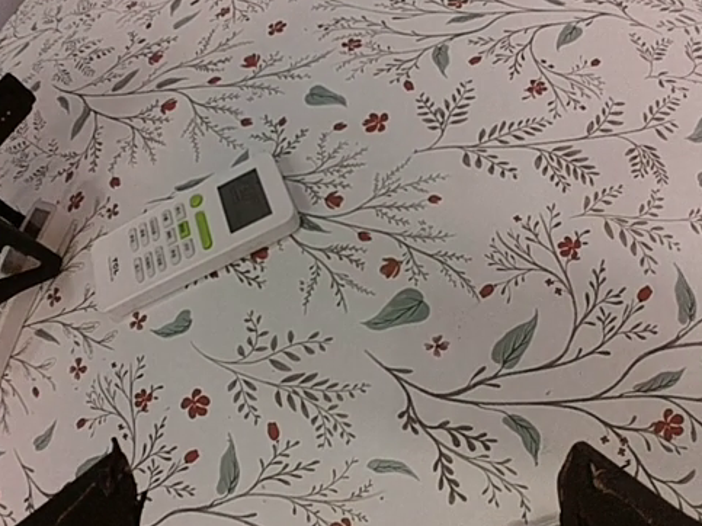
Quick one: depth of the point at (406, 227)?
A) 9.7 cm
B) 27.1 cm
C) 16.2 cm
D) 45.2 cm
B

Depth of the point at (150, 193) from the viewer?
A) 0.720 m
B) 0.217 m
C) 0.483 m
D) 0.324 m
D

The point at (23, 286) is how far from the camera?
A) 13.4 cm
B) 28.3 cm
B

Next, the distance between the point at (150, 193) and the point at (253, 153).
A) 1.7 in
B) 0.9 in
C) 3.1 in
C

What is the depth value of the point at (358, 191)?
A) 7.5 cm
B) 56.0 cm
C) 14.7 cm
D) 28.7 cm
D

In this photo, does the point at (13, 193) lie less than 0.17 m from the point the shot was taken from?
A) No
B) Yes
A

